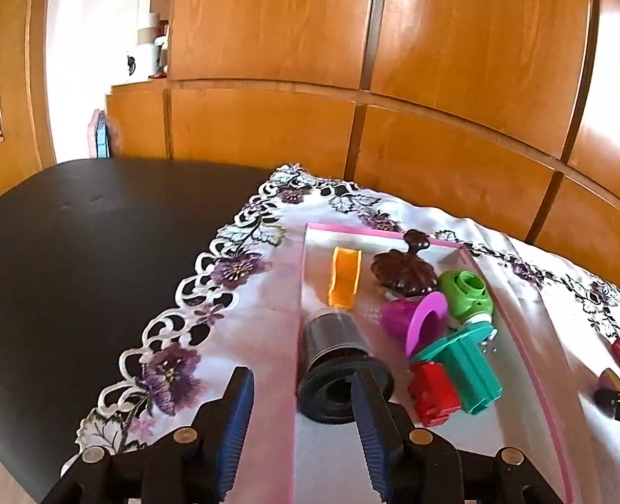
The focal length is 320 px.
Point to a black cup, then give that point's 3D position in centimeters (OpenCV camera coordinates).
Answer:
(332,350), at (1.3, 5.7, 17.7)

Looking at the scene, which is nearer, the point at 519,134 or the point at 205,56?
the point at 519,134

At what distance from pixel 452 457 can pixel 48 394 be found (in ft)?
0.853

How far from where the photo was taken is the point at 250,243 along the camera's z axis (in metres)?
0.344

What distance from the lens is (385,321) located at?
0.243 meters

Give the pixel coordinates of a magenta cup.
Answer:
(416, 317)

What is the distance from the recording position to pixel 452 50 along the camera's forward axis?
15.48 inches

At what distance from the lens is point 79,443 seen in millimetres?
135

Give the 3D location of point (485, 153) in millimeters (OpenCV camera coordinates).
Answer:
(303, -179, 468)

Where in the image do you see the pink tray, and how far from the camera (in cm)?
(535, 387), 18.2 cm

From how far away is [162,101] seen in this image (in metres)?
0.553

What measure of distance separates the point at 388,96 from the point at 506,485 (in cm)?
53.6

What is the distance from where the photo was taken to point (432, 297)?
8.64 inches

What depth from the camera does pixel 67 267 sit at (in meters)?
0.282

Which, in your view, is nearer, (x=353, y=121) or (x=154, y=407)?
(x=154, y=407)

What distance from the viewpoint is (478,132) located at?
45.4cm

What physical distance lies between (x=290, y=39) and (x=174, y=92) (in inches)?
10.08

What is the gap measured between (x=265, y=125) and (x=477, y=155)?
378 mm

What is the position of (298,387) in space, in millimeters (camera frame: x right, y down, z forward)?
(-6, 77, 168)

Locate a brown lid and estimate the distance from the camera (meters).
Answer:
(403, 271), 0.266 meters

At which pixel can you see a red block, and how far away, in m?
(434,391), 0.171 m

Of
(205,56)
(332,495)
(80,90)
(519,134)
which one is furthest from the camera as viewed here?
(80,90)
